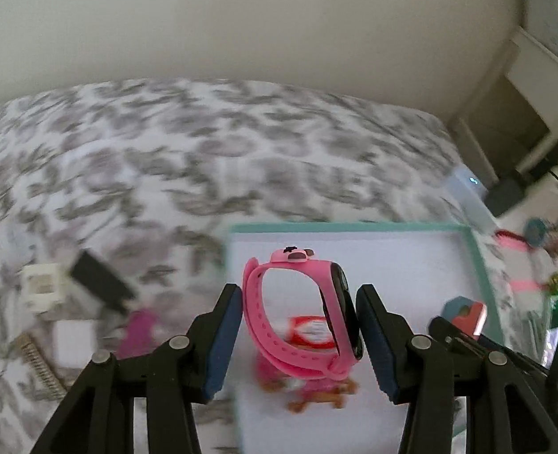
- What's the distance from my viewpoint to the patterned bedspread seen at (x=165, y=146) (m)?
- 0.297m
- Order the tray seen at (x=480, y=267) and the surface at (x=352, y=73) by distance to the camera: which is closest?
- The tray seen at (x=480, y=267)
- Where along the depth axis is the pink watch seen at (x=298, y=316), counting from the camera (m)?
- 0.230m
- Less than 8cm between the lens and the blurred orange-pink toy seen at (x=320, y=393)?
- No
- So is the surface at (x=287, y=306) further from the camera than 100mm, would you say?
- Yes
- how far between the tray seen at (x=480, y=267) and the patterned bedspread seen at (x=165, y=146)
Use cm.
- 41.1cm
